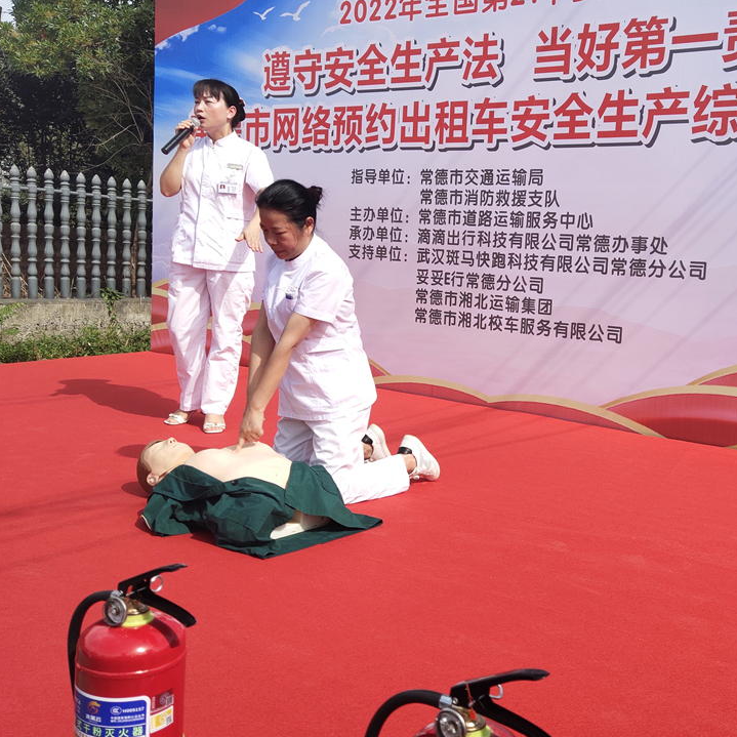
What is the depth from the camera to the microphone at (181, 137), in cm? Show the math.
Edge pixels: (161, 153), (197, 119)
Real size across the line of sight ≈ 22.0 cm
Size in the image = √((197 − 161)² + (153 − 119)²) = 50 px
Focal length ≈ 1280 px
Distance = focal length × real size / size in the image = 1280 × 22.0 / 50 = 563.2 cm
